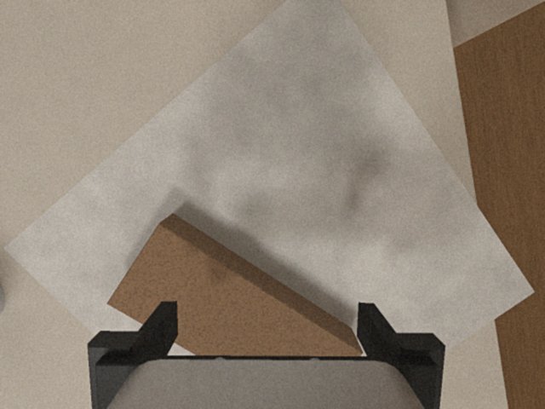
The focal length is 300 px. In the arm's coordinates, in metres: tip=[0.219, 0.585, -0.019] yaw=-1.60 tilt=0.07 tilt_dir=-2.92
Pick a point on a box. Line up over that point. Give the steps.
Box: pixel (225, 300)
Where the gripper would land: (266, 265)
Offset right in the picture: about -0.029 m
Offset up in the picture: about -0.013 m
Picture right, in the arm's axes = (cos(yaw), sin(yaw)) = (cos(-1.60), sin(-1.60)) = (-0.029, -1.000)
Picture up, in the arm's axes = (-sin(yaw), cos(yaw)) = (1.000, -0.029)
Move = offset right * picture right + offset up * picture up = -0.029 * (-0.029, -1.000) + (-0.013) * (1.000, -0.029) = (-0.012, 0.029) m
New position = tip + move = (0.219, 0.585) + (-0.012, 0.029) = (0.207, 0.614) m
Length of the move = sqrt((-0.012)^2 + 0.029^2) = 0.031 m
Lined up before the move (within 0.02 m)? 0.031 >= 0.02, so no
